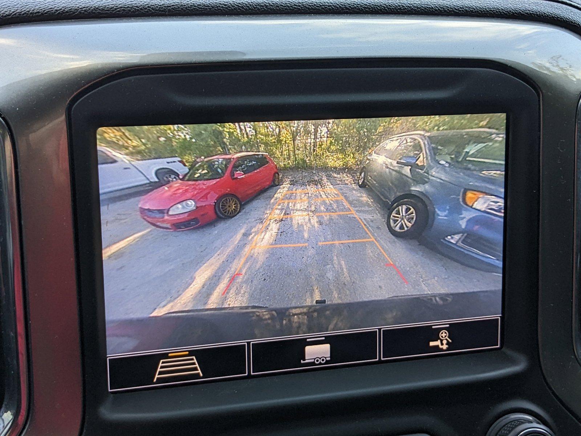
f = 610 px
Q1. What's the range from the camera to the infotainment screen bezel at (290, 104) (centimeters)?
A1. Roughly 25.6 centimeters.

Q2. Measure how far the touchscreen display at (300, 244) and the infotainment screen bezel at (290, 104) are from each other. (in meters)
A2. roughly 0.061 meters

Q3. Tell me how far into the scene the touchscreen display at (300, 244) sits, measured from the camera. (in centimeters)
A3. About 26.8 centimeters from the camera.

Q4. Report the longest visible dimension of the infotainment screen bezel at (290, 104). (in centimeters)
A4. I make the infotainment screen bezel at (290, 104) about 19.9 centimeters.

